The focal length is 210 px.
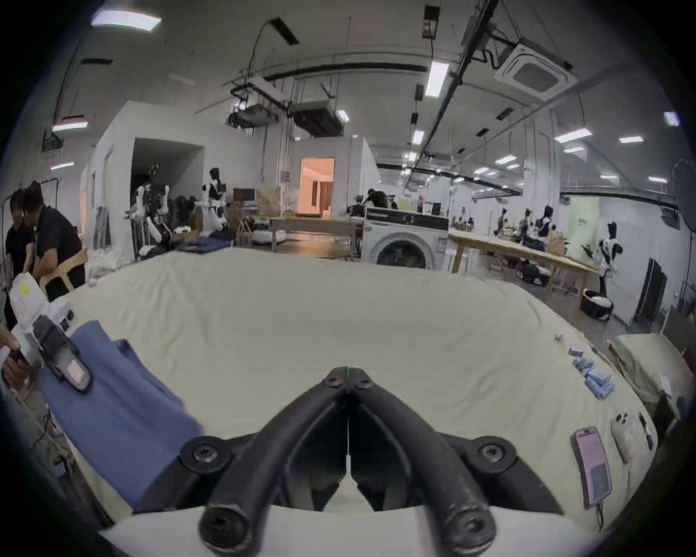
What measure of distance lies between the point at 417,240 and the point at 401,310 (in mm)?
910

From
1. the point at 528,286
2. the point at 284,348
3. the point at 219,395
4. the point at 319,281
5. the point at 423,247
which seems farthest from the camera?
the point at 528,286

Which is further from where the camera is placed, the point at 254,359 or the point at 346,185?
the point at 346,185

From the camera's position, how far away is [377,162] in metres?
7.575

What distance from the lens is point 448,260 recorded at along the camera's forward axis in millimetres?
1369

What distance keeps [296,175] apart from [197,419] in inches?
269.61

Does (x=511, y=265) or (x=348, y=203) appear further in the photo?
(x=348, y=203)

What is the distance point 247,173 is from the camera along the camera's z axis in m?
4.987

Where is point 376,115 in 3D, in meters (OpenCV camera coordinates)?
(1.117, -6.424, 6.418)

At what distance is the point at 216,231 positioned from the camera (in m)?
3.184

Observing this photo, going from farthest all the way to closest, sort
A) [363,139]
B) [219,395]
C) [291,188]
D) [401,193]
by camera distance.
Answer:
[401,193], [291,188], [363,139], [219,395]

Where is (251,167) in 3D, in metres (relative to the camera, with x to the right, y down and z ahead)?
(-2.845, -3.275, 5.070)

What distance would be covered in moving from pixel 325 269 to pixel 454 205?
769.3 centimetres

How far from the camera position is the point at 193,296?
0.487 m

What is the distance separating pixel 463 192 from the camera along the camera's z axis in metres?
6.552

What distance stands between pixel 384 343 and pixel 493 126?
31.362 feet

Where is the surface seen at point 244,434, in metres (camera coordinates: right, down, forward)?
(-0.128, 0.192, 0.186)

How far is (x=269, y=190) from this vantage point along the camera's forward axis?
1513 millimetres

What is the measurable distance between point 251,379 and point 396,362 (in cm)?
24.8

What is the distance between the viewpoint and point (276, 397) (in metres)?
0.254

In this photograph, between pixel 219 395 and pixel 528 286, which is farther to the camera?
pixel 528 286

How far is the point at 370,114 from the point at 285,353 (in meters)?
8.956

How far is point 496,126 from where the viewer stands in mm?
5118
